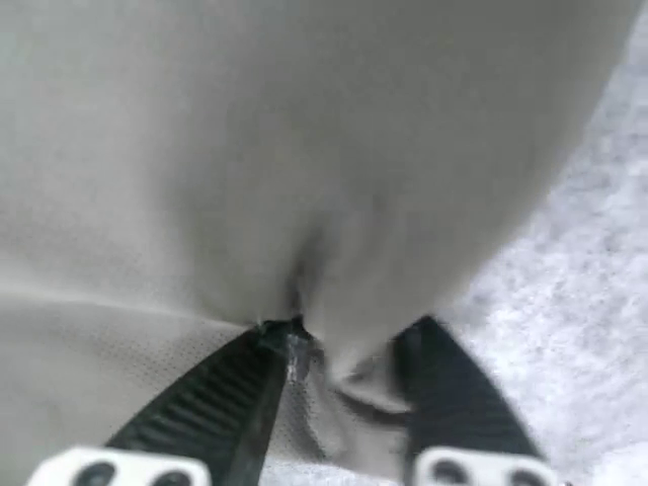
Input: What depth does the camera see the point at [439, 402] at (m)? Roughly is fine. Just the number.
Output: 0.09
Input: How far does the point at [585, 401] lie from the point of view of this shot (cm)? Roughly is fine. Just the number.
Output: 18
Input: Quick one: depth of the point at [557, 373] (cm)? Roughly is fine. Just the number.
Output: 16
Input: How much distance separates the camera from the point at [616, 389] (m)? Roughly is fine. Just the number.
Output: 0.18
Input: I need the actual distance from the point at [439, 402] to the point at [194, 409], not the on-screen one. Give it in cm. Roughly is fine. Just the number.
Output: 5
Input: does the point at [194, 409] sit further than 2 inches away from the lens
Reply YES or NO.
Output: YES
